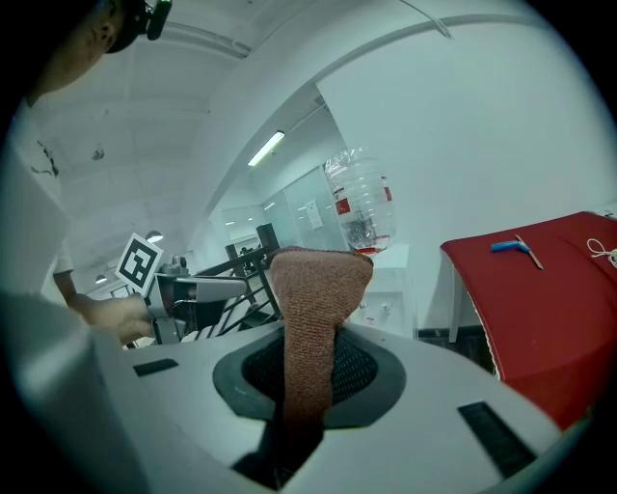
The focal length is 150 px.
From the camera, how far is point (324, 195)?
10.394 feet

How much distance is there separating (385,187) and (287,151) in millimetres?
3420

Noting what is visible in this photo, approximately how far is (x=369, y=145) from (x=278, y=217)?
3.508 metres

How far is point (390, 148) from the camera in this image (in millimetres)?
689

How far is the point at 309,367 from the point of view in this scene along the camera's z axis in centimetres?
7.3

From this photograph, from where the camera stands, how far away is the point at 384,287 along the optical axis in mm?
505

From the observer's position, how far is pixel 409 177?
685mm

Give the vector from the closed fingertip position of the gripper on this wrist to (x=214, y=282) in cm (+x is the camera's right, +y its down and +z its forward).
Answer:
(-13.1, -0.3, 7.9)

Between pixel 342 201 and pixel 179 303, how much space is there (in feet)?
1.898

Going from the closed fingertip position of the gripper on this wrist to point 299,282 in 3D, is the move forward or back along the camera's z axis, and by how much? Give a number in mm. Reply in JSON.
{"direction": "back", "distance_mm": 23}

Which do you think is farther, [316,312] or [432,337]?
[432,337]

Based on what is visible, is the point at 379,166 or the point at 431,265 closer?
the point at 379,166

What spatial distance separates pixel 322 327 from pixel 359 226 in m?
0.539

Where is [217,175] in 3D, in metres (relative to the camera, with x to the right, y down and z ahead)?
(-1.372, -1.067, 1.806)

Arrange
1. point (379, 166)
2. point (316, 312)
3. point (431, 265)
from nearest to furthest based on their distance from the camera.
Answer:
point (316, 312), point (379, 166), point (431, 265)

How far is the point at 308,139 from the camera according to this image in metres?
2.780

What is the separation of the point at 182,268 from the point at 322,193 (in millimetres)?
3256

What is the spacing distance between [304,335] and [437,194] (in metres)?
0.939

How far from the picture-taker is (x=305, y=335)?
0.251 feet

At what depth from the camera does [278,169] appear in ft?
11.153

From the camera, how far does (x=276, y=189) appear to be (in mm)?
3663

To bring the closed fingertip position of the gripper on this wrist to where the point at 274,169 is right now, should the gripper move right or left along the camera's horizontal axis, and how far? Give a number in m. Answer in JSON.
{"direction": "left", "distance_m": 0.929}

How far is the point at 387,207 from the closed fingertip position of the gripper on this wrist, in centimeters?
55.7

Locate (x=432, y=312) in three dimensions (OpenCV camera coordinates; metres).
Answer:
(0.846, 0.449, 0.786)

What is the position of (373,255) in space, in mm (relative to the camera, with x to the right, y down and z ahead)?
(262, 32, 575)

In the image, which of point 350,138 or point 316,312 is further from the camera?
point 350,138

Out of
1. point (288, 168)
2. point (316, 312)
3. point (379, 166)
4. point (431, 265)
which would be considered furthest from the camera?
point (288, 168)
